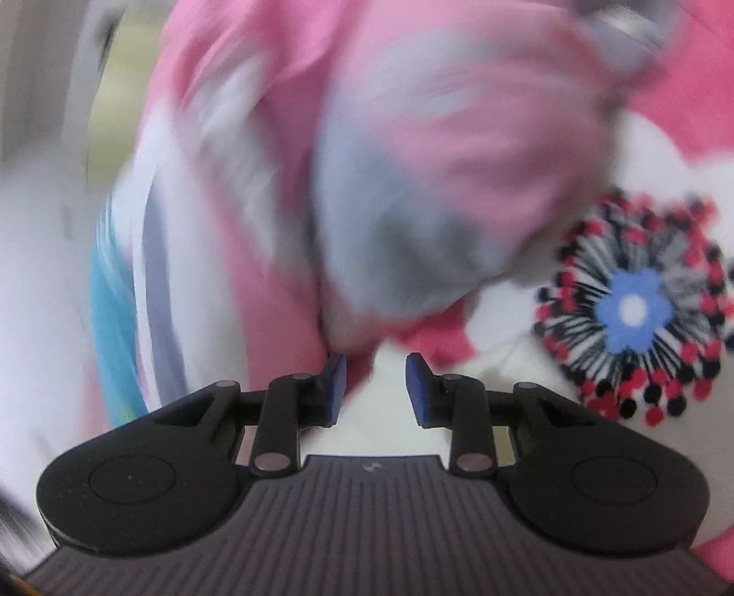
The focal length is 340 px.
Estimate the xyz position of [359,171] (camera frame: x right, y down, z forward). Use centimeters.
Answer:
(-0.7, -5.5, 15.1)

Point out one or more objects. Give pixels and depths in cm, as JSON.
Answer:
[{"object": "duvet", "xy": [413, 184], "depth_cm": 14.0}]

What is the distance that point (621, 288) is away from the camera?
0.138 m

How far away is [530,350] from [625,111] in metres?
0.156

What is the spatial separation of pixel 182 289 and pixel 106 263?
435 millimetres

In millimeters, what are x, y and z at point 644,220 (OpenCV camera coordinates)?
(137, -35, 131)

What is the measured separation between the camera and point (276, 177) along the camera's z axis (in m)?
0.225

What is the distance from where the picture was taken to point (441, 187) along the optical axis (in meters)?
0.136

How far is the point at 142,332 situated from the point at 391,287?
0.717 ft

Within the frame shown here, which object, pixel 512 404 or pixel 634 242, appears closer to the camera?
pixel 512 404

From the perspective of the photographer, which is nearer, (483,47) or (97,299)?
(483,47)

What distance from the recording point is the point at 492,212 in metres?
0.136

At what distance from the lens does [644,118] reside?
13.2cm

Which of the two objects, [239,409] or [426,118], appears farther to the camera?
[426,118]

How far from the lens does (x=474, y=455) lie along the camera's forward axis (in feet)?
0.203

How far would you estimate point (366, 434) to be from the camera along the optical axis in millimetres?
294

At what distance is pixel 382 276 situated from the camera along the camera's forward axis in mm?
175

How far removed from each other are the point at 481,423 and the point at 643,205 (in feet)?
0.488
